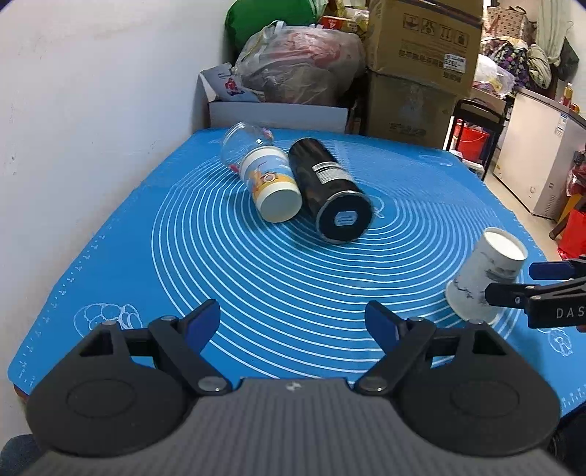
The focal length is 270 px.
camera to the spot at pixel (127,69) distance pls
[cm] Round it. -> The depth is 32 cm.
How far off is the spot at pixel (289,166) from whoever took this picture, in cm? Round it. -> I'd say 36 cm.
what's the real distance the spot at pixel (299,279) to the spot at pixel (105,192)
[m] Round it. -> They're about 0.32 m apart.
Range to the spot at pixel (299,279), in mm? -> Approximately 265 mm.
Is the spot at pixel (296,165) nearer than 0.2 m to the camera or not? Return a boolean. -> False
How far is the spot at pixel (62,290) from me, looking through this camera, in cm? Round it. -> Around 22 cm.
